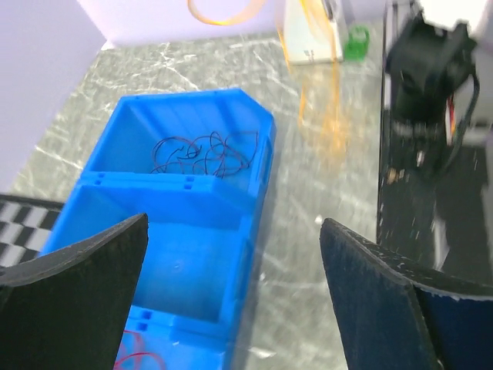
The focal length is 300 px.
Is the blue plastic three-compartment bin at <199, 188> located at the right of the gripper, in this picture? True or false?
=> False.
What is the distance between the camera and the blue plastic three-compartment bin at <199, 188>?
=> Roughly 34.6 centimetres.
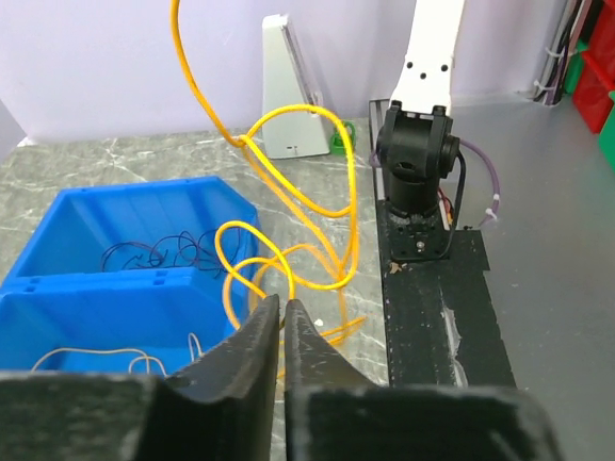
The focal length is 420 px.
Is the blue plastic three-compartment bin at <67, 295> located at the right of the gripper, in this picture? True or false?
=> False.
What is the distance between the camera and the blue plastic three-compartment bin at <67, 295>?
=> Roughly 40.6 centimetres.
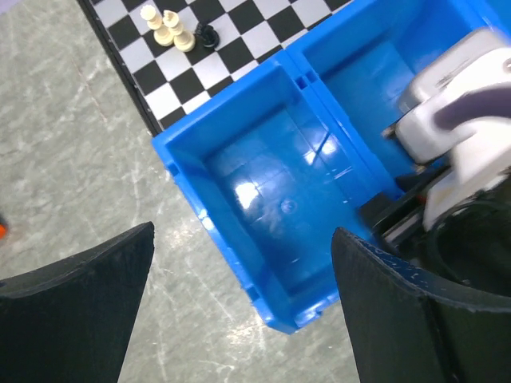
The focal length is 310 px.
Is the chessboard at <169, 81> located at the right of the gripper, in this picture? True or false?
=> False.
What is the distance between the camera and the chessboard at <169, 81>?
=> Roughly 39.0 centimetres.
